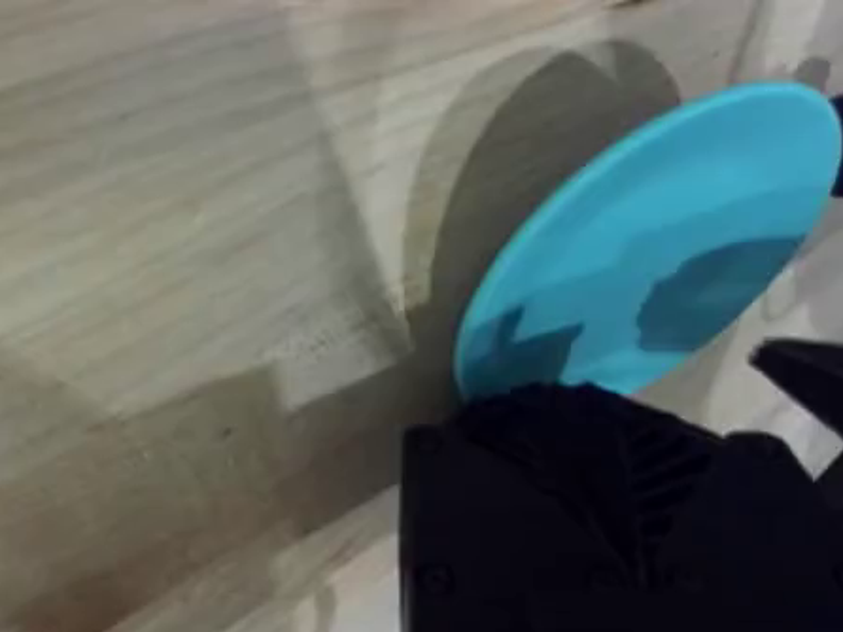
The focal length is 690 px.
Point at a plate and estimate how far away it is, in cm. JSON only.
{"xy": [654, 246], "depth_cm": 19.0}
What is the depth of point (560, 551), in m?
0.129
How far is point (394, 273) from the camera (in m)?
0.160
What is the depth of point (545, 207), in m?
0.148
